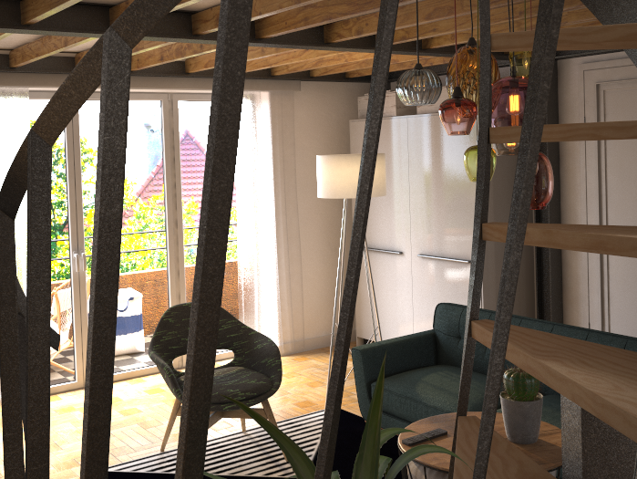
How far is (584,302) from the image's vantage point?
19.3ft

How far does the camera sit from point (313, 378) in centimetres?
631

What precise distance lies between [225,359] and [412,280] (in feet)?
5.71

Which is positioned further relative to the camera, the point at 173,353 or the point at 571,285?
the point at 571,285

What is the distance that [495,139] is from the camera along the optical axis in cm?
192

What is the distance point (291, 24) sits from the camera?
13.5 feet

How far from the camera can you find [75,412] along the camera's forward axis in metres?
5.66

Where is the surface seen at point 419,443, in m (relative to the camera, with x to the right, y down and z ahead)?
(0.39, 0.79, 3.19)

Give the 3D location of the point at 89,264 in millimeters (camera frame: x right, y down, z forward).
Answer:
(-1749, 185, 6193)

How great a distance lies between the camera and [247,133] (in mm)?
6593

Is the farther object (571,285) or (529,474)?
(571,285)

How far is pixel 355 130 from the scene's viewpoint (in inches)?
273

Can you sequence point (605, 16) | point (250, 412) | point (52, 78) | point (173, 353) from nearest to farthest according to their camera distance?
point (250, 412) → point (605, 16) → point (173, 353) → point (52, 78)

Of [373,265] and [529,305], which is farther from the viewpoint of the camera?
[373,265]

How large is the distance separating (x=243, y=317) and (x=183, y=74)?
204 cm

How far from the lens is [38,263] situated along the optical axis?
1.32m

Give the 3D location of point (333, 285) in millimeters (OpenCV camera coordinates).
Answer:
(130, 404, 7293)

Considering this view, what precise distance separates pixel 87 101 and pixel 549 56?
5.59m

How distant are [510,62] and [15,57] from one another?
353 centimetres

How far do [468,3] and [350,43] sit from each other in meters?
1.17

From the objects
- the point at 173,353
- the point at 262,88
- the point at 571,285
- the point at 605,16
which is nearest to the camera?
the point at 605,16

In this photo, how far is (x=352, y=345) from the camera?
7309 mm

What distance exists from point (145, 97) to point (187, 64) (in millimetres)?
475
